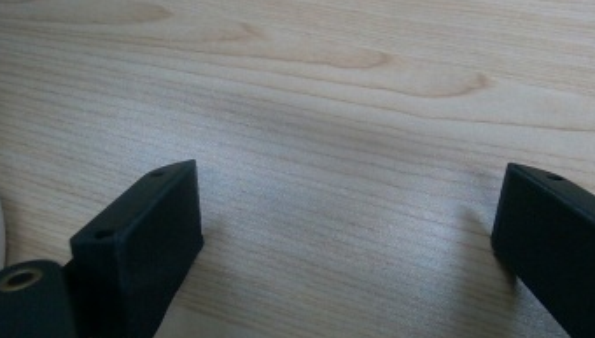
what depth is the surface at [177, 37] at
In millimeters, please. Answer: 139
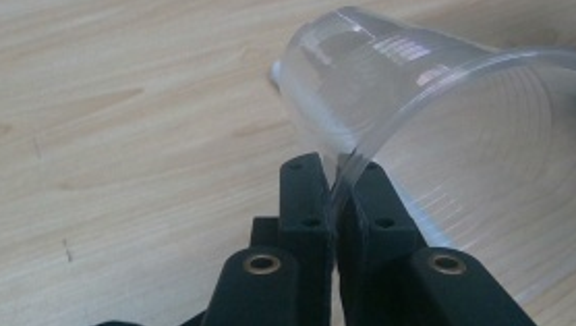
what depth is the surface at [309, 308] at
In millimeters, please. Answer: 82
